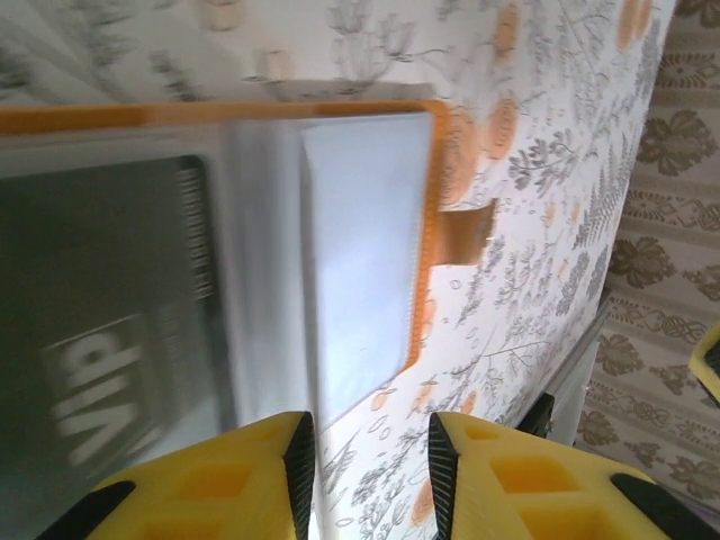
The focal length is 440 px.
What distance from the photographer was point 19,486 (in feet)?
0.24

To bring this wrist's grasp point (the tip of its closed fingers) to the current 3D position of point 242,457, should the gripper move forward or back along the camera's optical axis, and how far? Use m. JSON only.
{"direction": "back", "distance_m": 0.023}

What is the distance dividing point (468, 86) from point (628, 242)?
1.487 ft

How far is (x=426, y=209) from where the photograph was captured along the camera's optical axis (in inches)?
6.03

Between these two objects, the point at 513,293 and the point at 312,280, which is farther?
the point at 513,293

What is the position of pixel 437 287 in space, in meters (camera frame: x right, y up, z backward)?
(0.032, -0.007, -0.191)

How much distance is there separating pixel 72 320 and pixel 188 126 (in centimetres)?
4.0

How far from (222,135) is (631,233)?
1.810 ft

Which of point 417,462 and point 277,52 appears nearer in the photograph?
point 277,52

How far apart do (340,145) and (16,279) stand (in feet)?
0.24

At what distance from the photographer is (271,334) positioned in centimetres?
11.1

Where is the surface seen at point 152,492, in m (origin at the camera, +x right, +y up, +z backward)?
(-0.029, -0.031, -0.060)

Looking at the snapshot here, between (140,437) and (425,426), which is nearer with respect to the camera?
(140,437)

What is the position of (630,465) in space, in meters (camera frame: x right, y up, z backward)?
(0.384, -0.280, -0.625)

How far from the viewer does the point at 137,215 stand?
3.04 inches

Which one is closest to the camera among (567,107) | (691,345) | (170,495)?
(170,495)

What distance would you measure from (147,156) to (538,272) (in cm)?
27.1

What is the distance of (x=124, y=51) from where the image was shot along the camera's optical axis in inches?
3.03

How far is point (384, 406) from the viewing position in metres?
0.19

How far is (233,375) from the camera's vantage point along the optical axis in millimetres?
105

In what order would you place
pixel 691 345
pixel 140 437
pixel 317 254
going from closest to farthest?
pixel 140 437 < pixel 317 254 < pixel 691 345

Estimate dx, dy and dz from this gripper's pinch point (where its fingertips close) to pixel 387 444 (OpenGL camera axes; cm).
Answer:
(0.9, -4.6, -10.7)

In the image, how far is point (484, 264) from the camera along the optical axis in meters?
0.22

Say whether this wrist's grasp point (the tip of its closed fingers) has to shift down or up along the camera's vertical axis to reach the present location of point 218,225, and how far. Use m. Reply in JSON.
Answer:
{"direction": "up", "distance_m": 0.044}

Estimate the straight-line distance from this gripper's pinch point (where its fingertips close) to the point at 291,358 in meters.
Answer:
0.04

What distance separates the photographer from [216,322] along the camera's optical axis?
0.317 feet

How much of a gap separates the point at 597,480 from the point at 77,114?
0.10 meters
